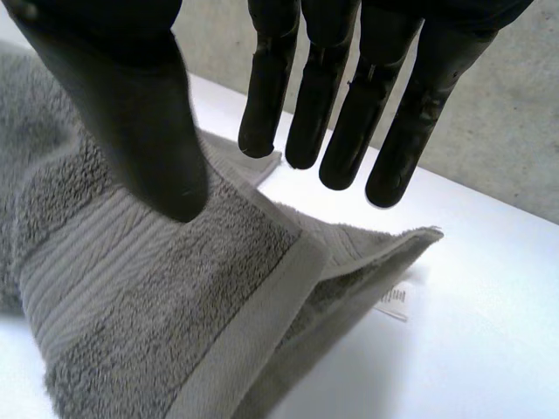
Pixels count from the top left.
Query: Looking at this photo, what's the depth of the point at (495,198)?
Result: 56.4 centimetres
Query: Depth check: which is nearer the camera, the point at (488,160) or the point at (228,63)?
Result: The point at (488,160)
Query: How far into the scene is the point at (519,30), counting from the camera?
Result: 48.7 centimetres
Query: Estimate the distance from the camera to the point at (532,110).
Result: 50.5 centimetres
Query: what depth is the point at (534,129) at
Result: 51.1 centimetres
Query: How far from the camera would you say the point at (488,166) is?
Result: 55.8 centimetres
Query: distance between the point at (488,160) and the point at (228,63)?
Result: 56.1 centimetres
